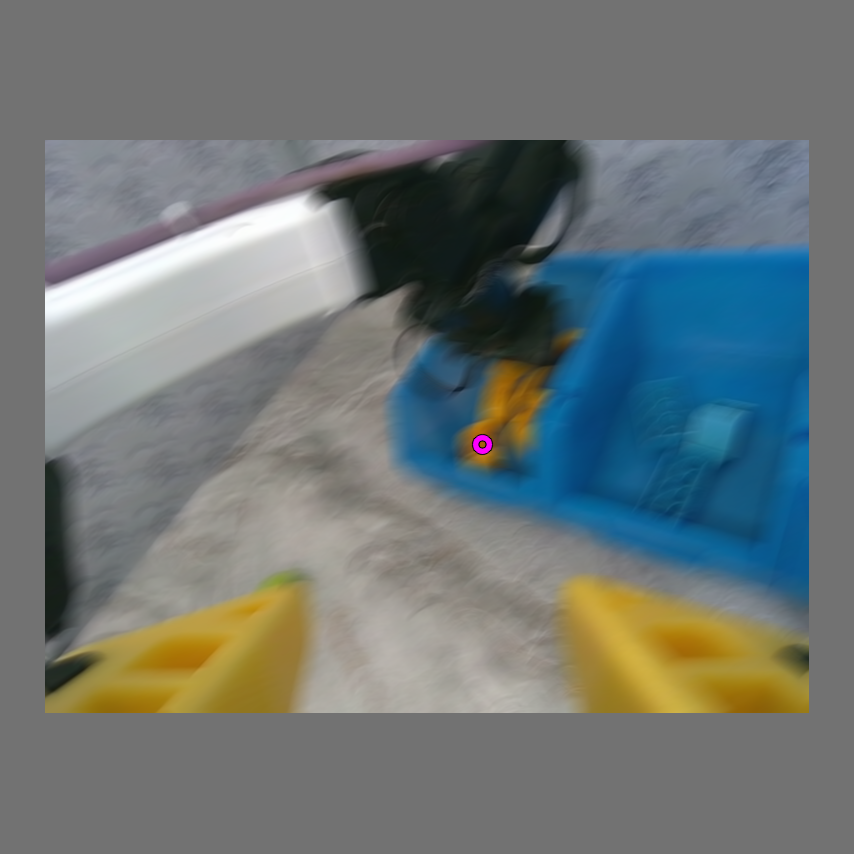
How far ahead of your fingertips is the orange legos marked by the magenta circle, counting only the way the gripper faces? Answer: Approx. 0.343 meters
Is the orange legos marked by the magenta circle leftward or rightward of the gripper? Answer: Right
